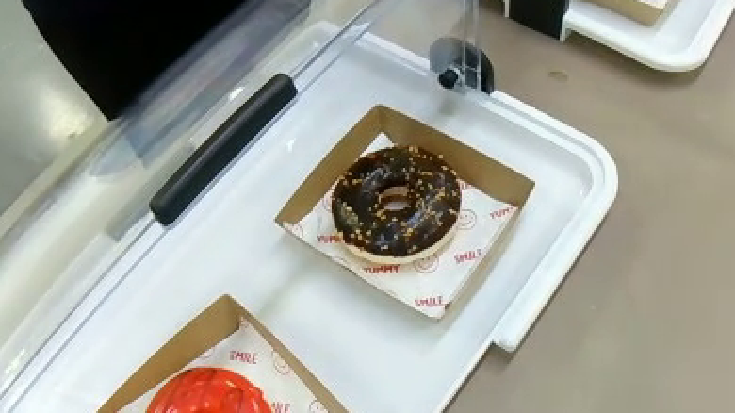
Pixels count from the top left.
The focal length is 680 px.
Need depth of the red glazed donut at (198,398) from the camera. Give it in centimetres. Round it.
Around 42 centimetres.

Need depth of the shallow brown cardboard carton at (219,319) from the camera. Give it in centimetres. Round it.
Around 45 centimetres.

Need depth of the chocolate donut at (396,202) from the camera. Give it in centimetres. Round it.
Around 48 centimetres.

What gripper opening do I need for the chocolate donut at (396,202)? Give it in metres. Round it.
Just about 0.09 metres.

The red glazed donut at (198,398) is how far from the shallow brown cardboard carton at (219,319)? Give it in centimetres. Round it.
I'd say 6 centimetres.

